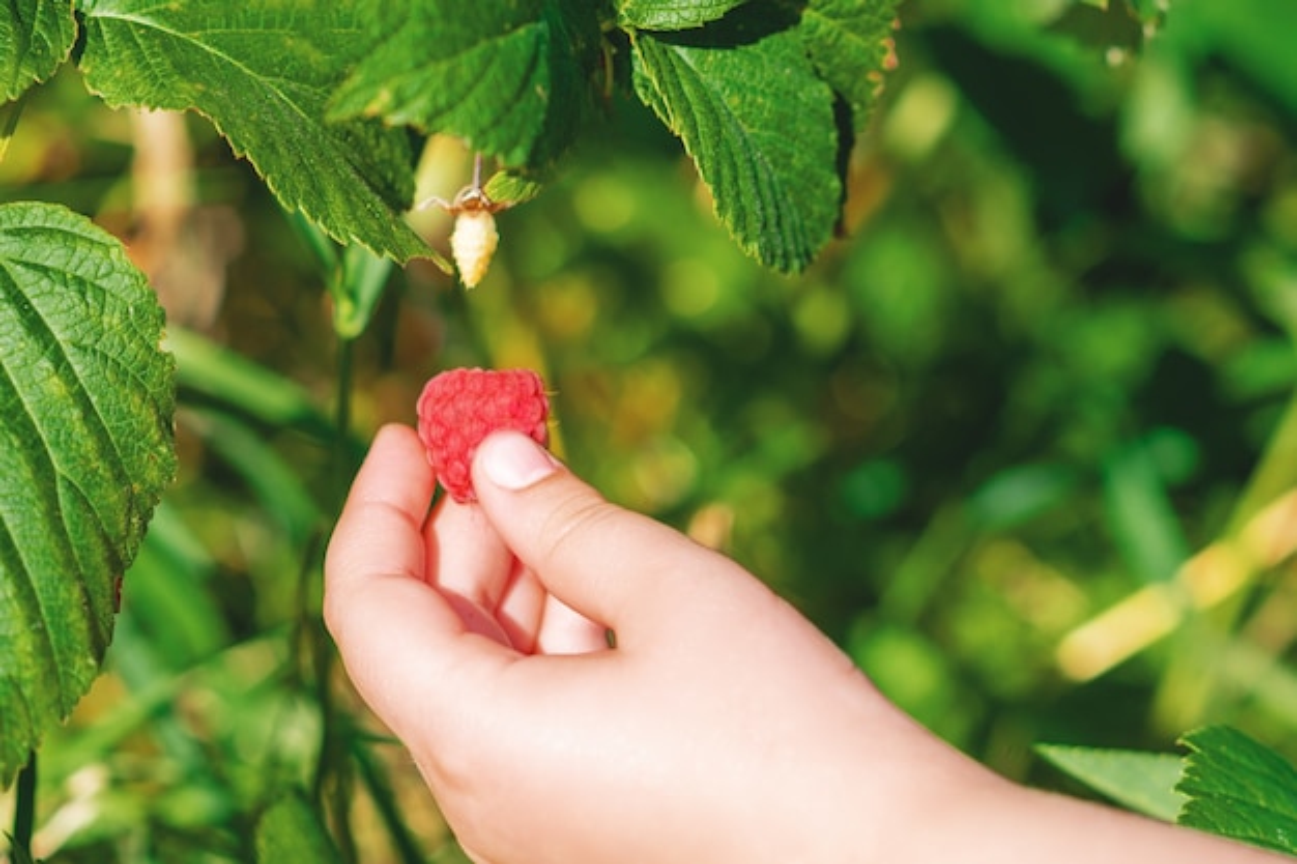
<question>What's the minimum gripper opening that fits around the red raspberry at pixel x=477, y=417, in cm?</question>
<answer>around 2.0 centimeters</answer>
